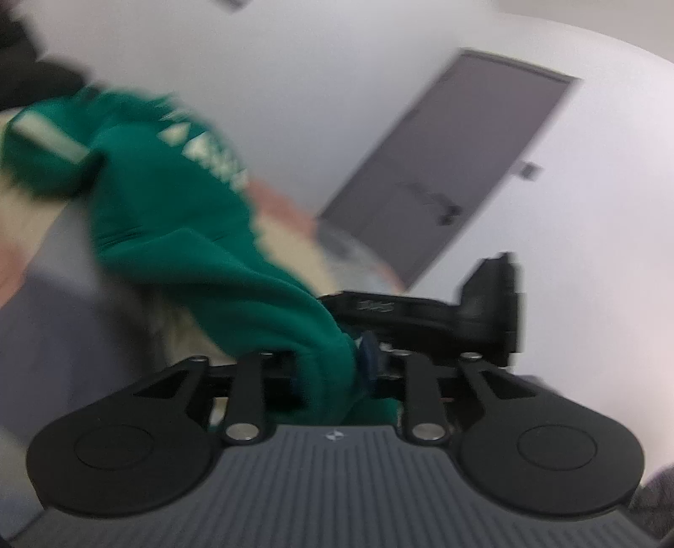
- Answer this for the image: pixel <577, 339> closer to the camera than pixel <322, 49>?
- Yes
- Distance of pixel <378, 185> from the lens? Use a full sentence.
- From the viewpoint of this photo, pixel <378, 185> is 2.01 metres away.
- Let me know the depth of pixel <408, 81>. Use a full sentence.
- The camera sees pixel <408, 81> at a depth of 1.90 metres.
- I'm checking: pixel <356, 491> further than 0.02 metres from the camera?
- Yes
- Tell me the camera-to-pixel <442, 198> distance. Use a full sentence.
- The camera is separated from pixel <442, 198> by 1.67 metres.
